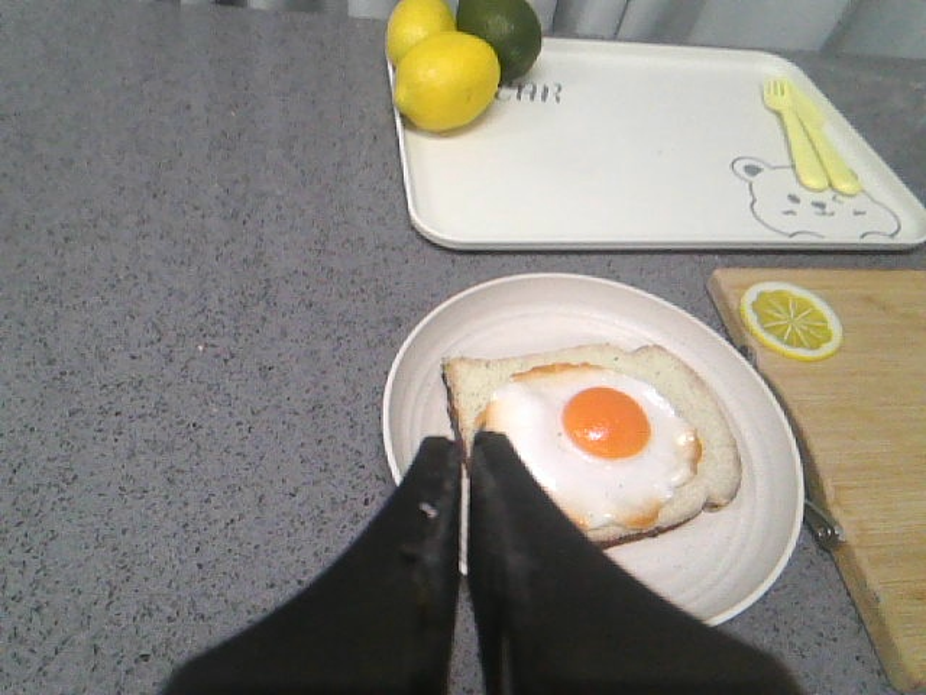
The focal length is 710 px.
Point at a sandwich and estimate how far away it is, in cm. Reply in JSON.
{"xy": [602, 433], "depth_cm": 33.0}
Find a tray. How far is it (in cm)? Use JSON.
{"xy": [637, 144], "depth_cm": 54.6}
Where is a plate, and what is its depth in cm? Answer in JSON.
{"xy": [724, 558], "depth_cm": 32.2}
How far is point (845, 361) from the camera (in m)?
0.400
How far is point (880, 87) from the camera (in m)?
0.665
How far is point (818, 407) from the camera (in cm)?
37.5
